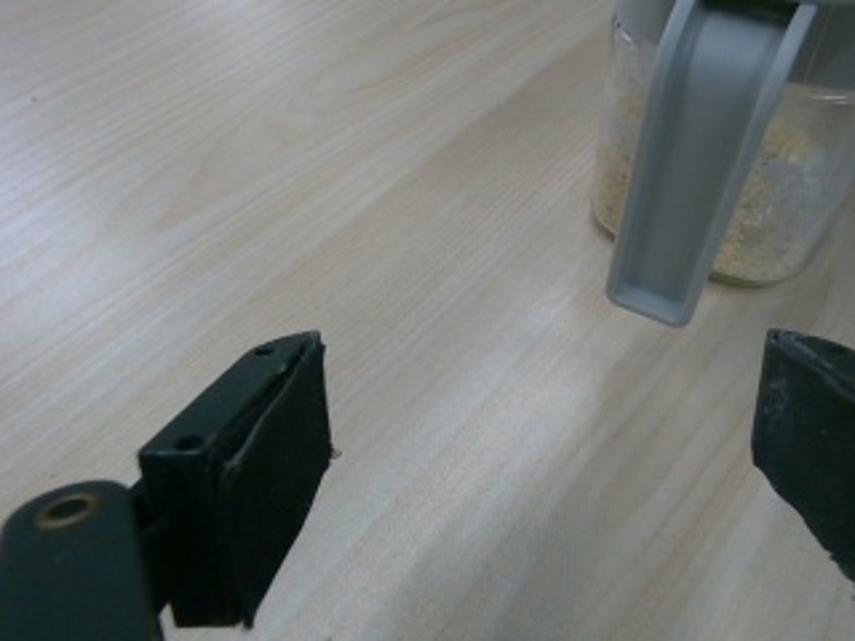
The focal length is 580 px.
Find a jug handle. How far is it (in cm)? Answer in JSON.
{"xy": [730, 44], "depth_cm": 10.4}
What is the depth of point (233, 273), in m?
0.188
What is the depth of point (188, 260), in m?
0.192
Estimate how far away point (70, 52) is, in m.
0.272
